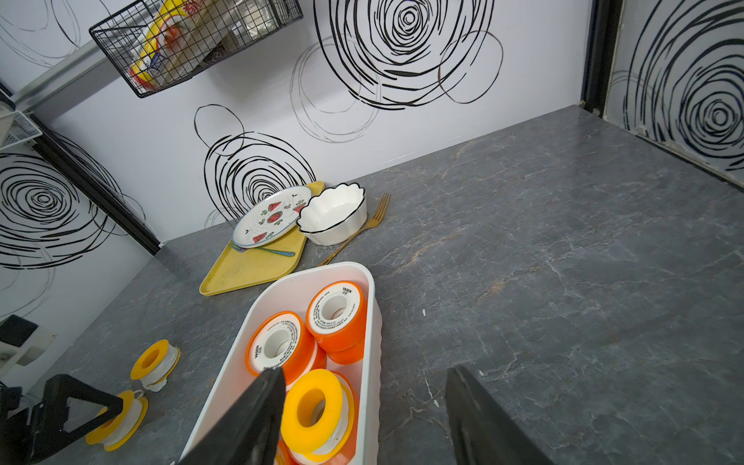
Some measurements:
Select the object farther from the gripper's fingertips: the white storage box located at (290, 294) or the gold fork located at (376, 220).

gold fork

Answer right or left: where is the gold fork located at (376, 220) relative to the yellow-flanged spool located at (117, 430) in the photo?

right

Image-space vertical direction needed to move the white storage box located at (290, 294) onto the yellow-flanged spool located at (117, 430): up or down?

down

